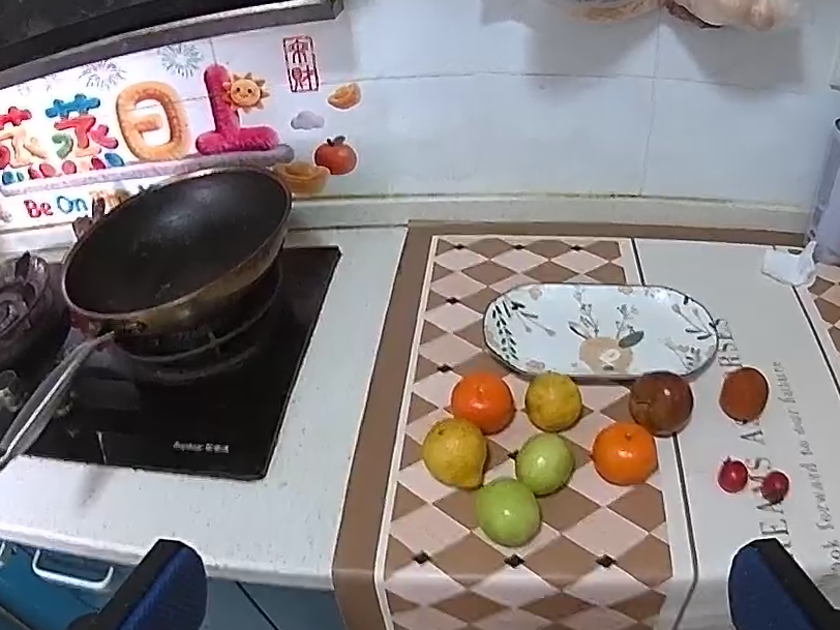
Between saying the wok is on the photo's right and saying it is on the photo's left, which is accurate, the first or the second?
The second.
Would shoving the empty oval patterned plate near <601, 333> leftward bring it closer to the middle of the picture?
Yes.
